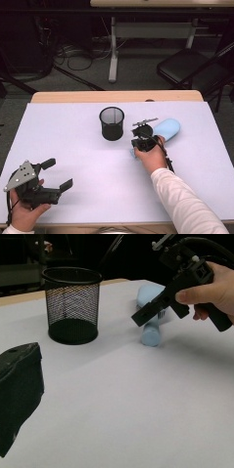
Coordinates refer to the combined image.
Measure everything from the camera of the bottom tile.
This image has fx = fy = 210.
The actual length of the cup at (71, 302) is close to thirteen centimetres.
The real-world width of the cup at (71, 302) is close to seven centimetres.
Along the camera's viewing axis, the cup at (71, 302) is thirty centimetres out.
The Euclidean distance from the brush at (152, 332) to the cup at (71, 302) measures fourteen centimetres.
